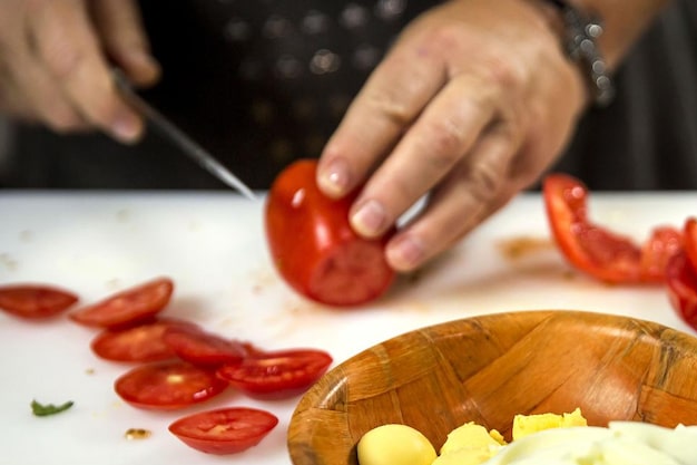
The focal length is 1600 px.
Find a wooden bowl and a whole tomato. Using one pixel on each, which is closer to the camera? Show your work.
Wooden bowl: at (492, 398), depth ≈ 55.0 cm
Whole tomato: at (322, 242), depth ≈ 65.6 cm
Compare the depths: 55.0 < 65.6
Closer: wooden bowl
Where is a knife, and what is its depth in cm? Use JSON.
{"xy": [178, 136], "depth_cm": 71.7}
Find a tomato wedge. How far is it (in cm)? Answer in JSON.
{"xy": [663, 239], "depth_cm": 66.8}
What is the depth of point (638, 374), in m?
0.538
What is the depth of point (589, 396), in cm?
54.4
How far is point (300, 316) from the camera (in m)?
0.664
